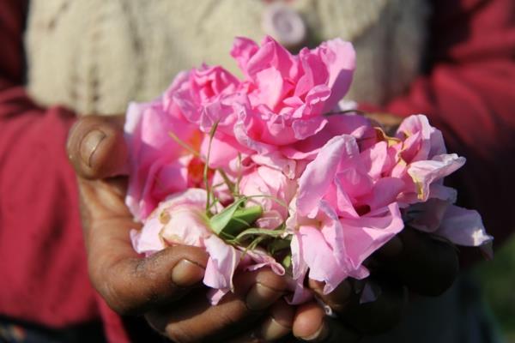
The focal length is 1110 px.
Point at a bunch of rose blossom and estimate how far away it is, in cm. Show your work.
Location: (285, 171)
Endpoints: (130, 147), (478, 214)
Span in pixels = √((478 - 130)² + (214 - 147)²) = 354 px
Actual span ≈ 12.7 cm
Distance = focal length × actual span / span in pixels = 1110 × 12.7 / 354 = 39.8 cm
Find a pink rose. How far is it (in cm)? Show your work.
Location: (340, 213)
Endpoints: (324, 291), (355, 140)
Span in pixels = √((355 - 324)² + (291 - 140)²) = 154 px
Actual span ≈ 5.3 cm
Distance = focal length × actual span / span in pixels = 1110 × 5.3 / 154 = 38.2 cm
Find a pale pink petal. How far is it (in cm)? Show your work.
Location: (322, 173)
Endpoints: (299, 213), (344, 135)
Span in pixels = √((344 - 299)² + (213 - 135)²) = 90 px
Actual span ≈ 3.1 cm
Distance = focal length × actual span / span in pixels = 1110 × 3.1 / 90 = 38.2 cm
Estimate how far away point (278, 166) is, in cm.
39.6
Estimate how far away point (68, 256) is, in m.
0.507
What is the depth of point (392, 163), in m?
0.394
